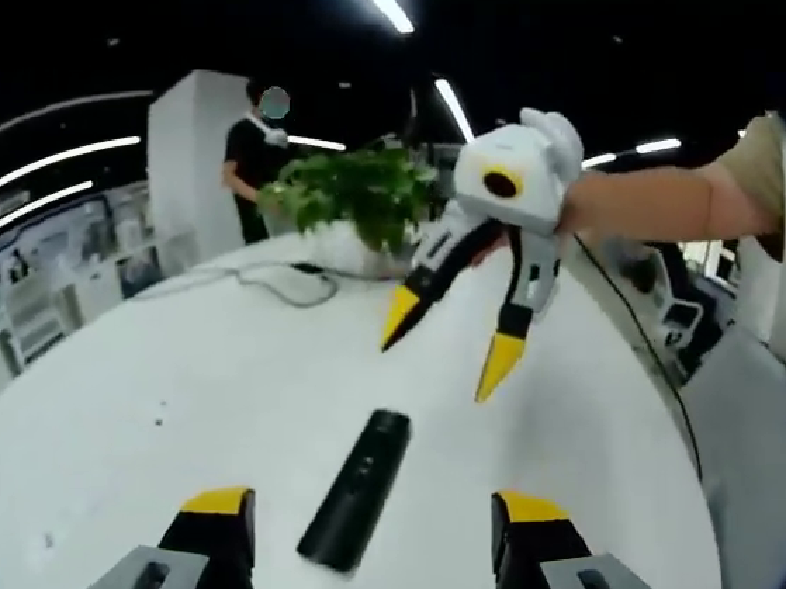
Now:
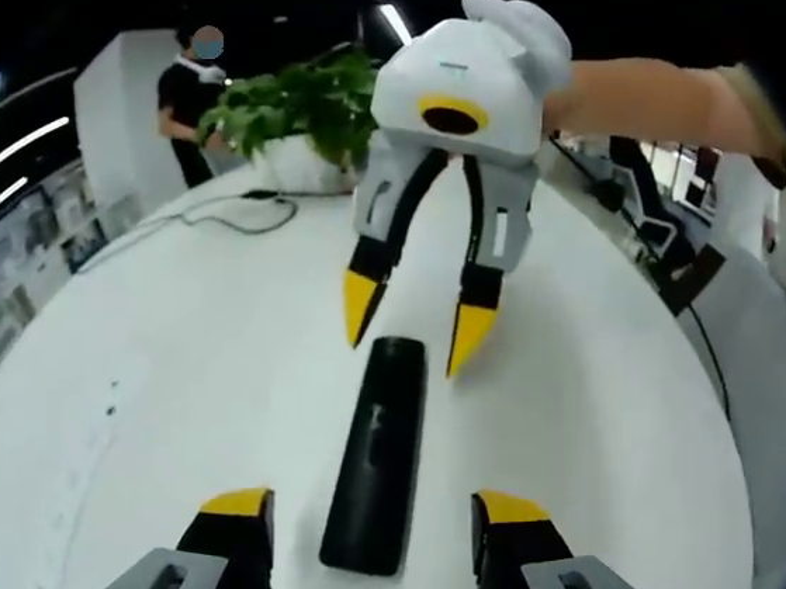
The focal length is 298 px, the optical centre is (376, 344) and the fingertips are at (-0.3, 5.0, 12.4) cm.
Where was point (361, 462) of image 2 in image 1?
[344, 493]
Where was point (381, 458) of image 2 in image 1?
[360, 492]
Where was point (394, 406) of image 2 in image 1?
[379, 458]
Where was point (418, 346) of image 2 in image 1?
[405, 420]
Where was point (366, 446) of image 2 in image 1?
[350, 483]
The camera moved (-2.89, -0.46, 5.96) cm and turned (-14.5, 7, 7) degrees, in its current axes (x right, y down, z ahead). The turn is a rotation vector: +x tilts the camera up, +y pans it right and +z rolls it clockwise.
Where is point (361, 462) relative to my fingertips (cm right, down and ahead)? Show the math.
Same point in image 1: (344, 493)
Lens distortion: too large to triangulate
Estimated depth ~ 14.7 cm
Right of the camera ~ -0.8 cm
Down from the camera ~ 6.2 cm
From the fingertips = (right, down, depth) - fingertips = (-0.8, 6.2, 14.7) - (-0.3, 5.0, 12.4) = (-0.5, 1.2, 2.3) cm
Between the fingers? no
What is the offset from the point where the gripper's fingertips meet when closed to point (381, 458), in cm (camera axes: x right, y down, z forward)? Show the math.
Same point in image 1: (360, 492)
Lens distortion: too large to triangulate
Estimated depth ~ 14.7 cm
Right of the camera ~ 0.3 cm
Down from the camera ~ 6.0 cm
From the fingertips = (right, down, depth) - fingertips = (0.3, 6.0, 14.7) - (-0.3, 5.0, 12.4) = (0.6, 1.0, 2.3) cm
Between the fingers? no
